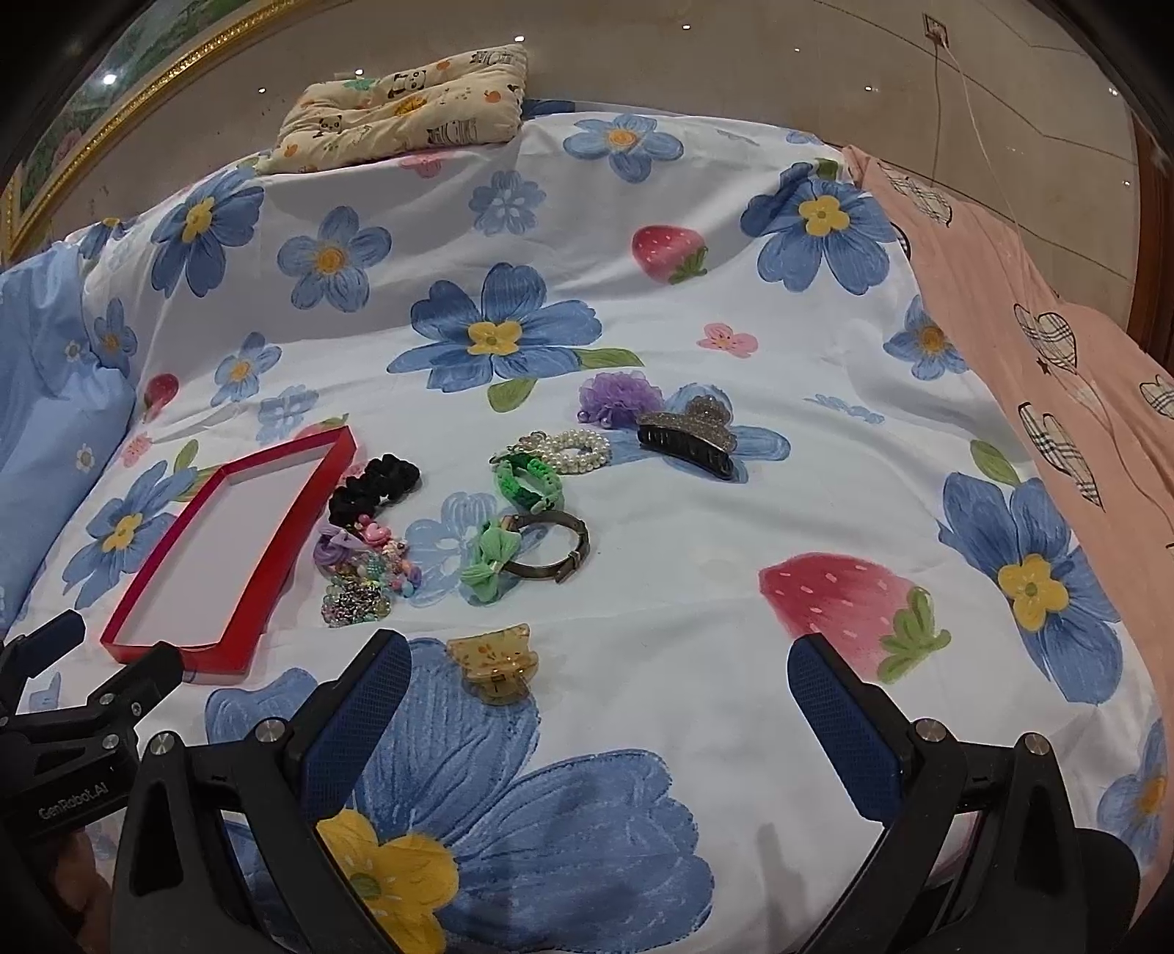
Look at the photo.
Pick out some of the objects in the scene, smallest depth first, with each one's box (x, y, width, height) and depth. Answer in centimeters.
glittery hair clip: [446, 624, 93, 80], 20.0 cm
green bow hair tie: [460, 523, 62, 80], 26.7 cm
colorful beaded hair tie: [460, 509, 130, 94], 26.9 cm
brown bracelet: [500, 510, 90, 73], 27.3 cm
purple scrunchie: [313, 524, 56, 43], 29.4 cm
glittery hair clip: [637, 395, 100, 86], 34.4 cm
black scrunchie: [329, 454, 91, 77], 34.4 cm
green beaded bracelet: [492, 451, 71, 63], 35.8 cm
pearl bracelet: [515, 429, 96, 46], 38.8 cm
purple scrunchie: [577, 372, 87, 57], 40.4 cm

